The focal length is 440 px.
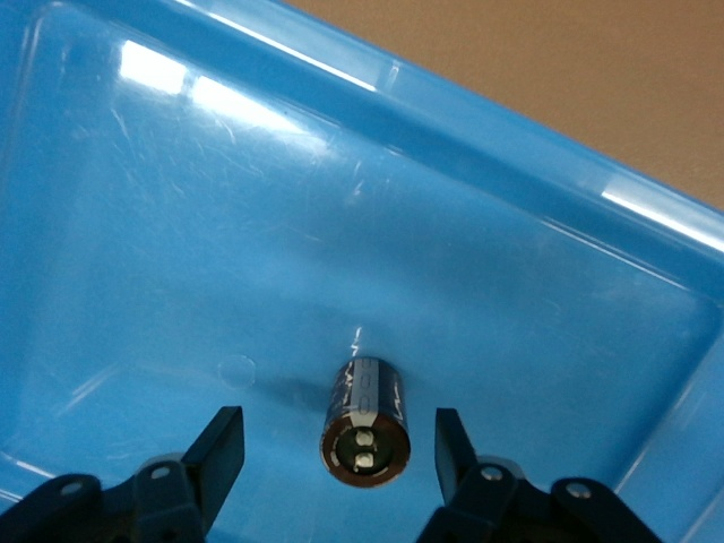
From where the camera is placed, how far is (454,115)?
13.3 cm

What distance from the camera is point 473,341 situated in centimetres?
17.8

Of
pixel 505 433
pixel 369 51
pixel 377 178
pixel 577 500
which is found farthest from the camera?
pixel 505 433

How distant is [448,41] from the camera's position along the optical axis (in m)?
0.15

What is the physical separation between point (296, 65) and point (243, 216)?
59mm

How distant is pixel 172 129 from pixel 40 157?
5.3 cm

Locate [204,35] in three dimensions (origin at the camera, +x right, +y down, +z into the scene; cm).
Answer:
(-5.2, -7.7, 14.0)

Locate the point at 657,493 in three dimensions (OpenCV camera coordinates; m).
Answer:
(0.121, 0.090, 0.180)

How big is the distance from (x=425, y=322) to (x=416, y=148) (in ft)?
0.22

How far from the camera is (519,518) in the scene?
0.10m

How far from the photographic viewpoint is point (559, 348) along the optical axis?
6.98 inches

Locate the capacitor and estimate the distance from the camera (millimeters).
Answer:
[364,420], 142 millimeters

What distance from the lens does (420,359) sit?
0.18m

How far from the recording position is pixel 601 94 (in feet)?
0.50

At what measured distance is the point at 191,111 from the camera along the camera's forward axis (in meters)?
0.16

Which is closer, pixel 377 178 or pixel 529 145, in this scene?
pixel 529 145

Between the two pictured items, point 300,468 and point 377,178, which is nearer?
point 377,178
